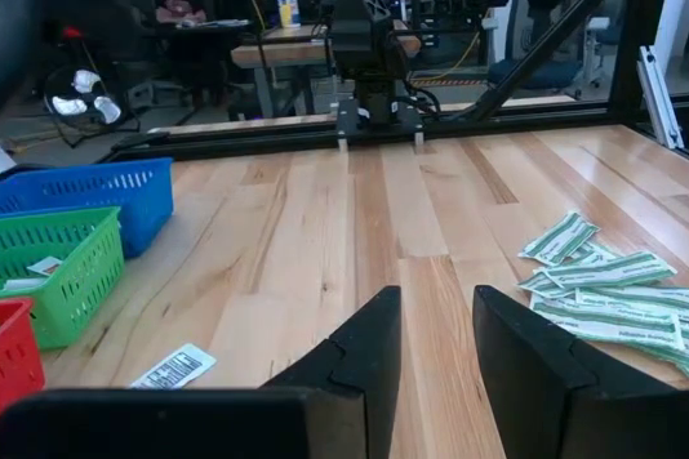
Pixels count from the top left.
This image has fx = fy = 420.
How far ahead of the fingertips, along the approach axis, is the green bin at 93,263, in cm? 17.3 cm
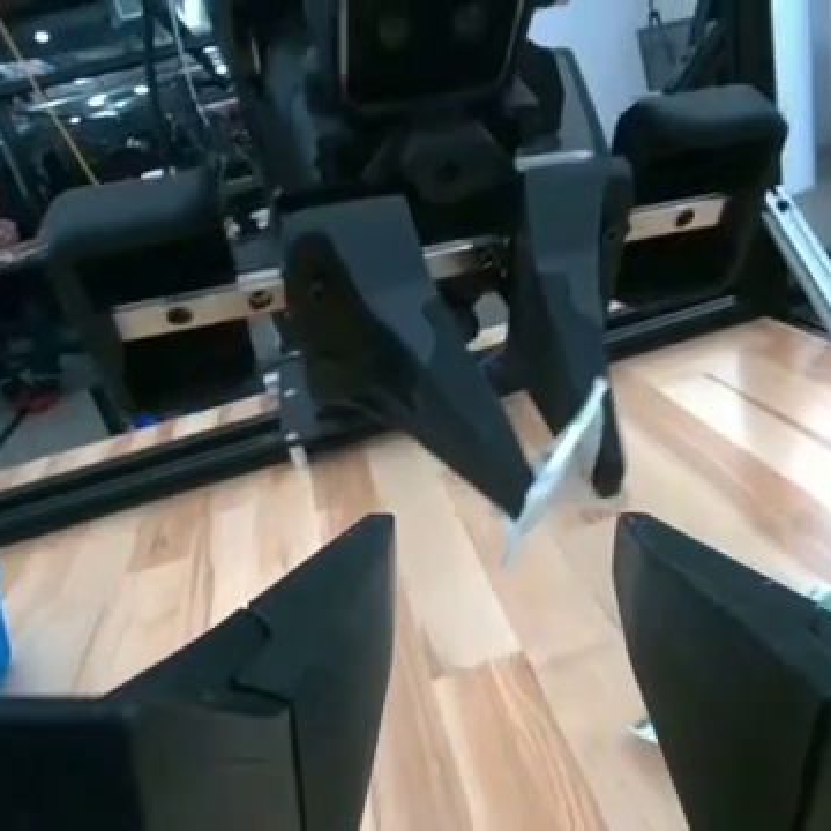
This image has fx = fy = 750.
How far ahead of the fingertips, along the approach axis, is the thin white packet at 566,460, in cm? 3.7 cm
